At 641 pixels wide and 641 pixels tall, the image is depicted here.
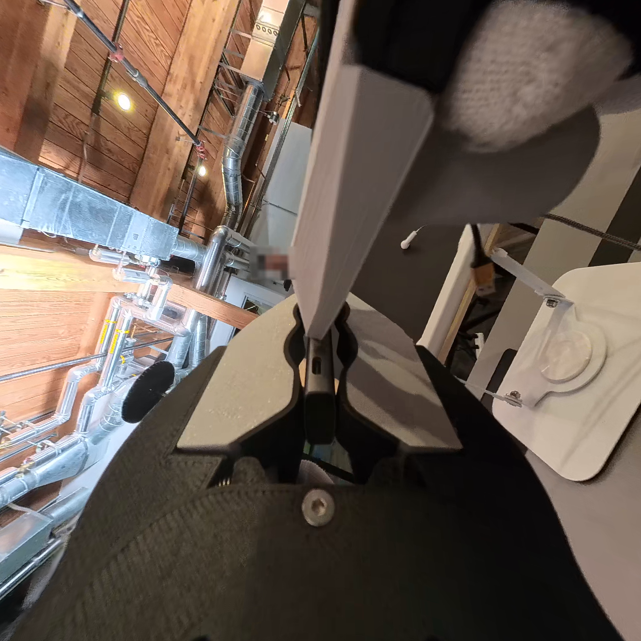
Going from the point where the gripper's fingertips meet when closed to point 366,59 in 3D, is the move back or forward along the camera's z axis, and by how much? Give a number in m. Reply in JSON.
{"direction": "back", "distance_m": 0.107}

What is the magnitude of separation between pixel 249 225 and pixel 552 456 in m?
4.601

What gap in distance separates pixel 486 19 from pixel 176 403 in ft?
0.308

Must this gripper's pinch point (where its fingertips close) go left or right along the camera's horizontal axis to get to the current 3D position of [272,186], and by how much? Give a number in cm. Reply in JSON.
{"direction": "left", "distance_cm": 81.6}

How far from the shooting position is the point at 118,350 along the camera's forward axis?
2662mm

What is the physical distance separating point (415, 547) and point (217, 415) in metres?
0.051

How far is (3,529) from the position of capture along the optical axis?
2380 mm

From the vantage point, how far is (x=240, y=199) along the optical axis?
339.4 centimetres

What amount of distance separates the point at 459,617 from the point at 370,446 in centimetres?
3.2

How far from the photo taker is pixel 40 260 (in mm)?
1729

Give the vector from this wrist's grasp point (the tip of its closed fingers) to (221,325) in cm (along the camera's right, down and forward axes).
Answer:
(-151.8, 8.5, 399.4)

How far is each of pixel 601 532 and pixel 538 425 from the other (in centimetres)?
10.7

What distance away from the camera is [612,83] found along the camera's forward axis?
0.038 meters

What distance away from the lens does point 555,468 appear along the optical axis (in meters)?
0.273

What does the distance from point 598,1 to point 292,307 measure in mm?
98

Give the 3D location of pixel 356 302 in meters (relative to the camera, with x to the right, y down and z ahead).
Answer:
(0.015, -0.008, 0.117)

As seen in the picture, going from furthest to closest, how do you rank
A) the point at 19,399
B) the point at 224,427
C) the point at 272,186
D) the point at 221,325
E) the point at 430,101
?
1. the point at 272,186
2. the point at 221,325
3. the point at 19,399
4. the point at 224,427
5. the point at 430,101

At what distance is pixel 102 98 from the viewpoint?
7.287 feet

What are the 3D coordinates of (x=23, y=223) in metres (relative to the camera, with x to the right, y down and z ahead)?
(-1.475, -0.482, 1.338)

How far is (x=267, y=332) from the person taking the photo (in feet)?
0.325

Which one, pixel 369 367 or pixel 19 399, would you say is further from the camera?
pixel 19 399

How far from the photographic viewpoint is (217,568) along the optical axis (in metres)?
0.042

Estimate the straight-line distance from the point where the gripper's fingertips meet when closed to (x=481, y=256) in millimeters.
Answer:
162

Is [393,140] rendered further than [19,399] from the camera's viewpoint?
No

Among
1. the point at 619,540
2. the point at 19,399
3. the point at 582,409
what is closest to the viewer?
the point at 619,540

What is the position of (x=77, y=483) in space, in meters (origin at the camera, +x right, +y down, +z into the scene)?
(-2.773, 1.866, 3.071)

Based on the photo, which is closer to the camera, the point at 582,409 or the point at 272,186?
the point at 582,409
